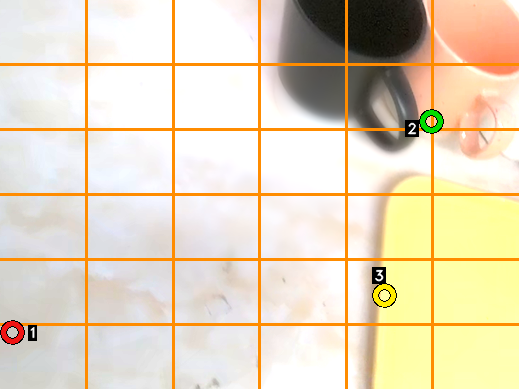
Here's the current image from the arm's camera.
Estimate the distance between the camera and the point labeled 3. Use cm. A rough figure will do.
Around 31cm.

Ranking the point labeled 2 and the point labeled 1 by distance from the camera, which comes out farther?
The point labeled 2 is the more distant one.

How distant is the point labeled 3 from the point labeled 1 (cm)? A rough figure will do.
Just about 20cm.

